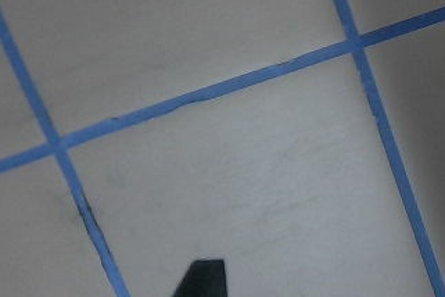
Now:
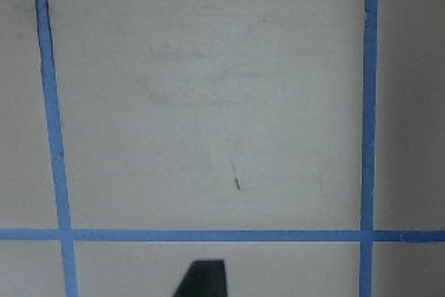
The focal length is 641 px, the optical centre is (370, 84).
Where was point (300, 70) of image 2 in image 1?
[333, 188]
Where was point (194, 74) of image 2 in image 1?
[239, 223]
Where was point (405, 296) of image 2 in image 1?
out of view
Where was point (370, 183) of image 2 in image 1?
[435, 270]
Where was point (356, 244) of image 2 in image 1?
out of view
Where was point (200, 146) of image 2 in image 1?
[266, 287]
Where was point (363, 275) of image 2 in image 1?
out of view
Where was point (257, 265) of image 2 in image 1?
out of view
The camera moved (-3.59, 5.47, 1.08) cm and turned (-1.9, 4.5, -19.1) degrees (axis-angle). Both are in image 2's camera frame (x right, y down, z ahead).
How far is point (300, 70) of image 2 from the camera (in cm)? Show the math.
Same point in image 1: (333, 188)
Lens distortion: small
Without the rotation = (333, 188) rotated by (1.9, -4.5, 19.1) degrees = (255, 141)
Parallax in y = 141 − 70 = 71 px
Pixels from centre = 141 − 84 = 57 px
Depth = (focal length × move down − pixels from centre × move ahead) ÷ parallax = (641 × 5.47 − 57 × 1.08) ÷ 71 = (3506.27 − 61.56) ÷ 71 = 3444.71 ÷ 71 = 48.5 cm
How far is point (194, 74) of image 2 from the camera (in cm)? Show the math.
Same point in image 1: (239, 223)
Lens distortion: small
Without the rotation = (239, 223) rotated by (1.9, -4.5, 19.1) degrees = (152, 144)
Parallax in y = 144 − 74 = 70 px
Pixels from centre = 144 − 84 = 60 px
Depth = (focal length × move down − pixels from centre × move ahead) ÷ parallax = (641 × 5.47 − 60 × 1.08) ÷ 70 = (3506.27 − 64.8) ÷ 70 = 3441.47 ÷ 70 = 49.2 cm
